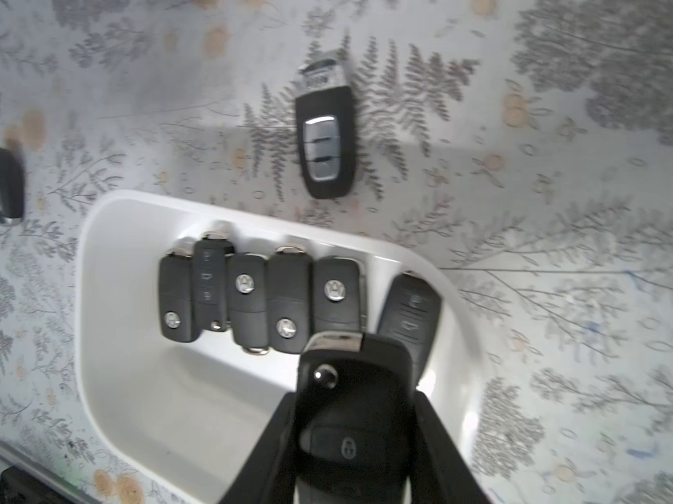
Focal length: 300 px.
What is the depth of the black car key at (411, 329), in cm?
16.6
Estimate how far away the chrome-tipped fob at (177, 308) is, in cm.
21.7
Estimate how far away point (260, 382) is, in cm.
22.8
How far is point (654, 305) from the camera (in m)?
0.148
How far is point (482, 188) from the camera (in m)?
0.170
